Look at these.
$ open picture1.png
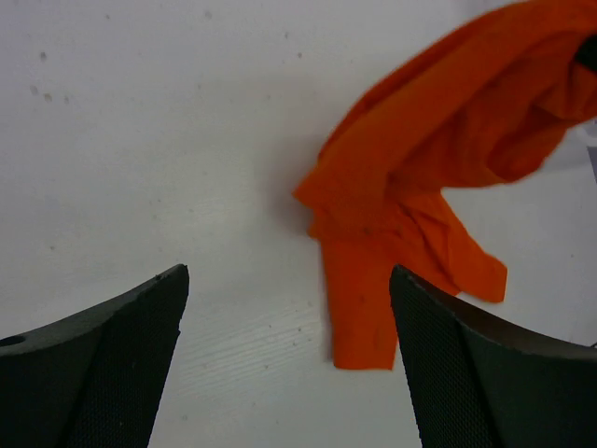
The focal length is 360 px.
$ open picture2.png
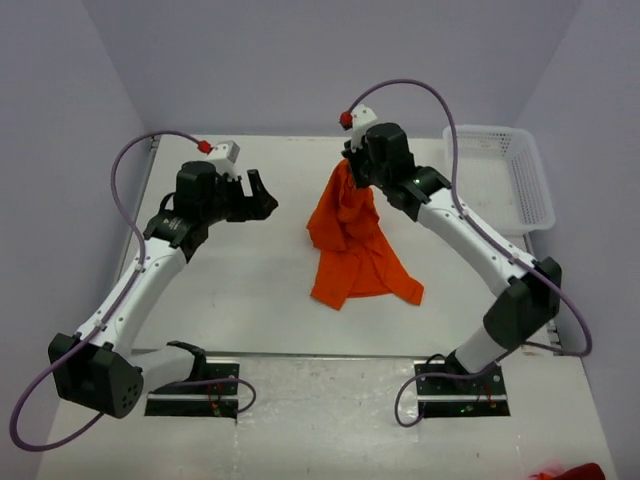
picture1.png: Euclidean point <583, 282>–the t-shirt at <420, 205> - 37.0 cm
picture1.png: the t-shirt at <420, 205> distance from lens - 45.0 cm
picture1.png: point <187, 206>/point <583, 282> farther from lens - point <583, 282>
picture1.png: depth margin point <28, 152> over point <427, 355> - 19.9 cm
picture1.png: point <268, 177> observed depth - 39.1 cm
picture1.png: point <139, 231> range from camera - 33.4 cm
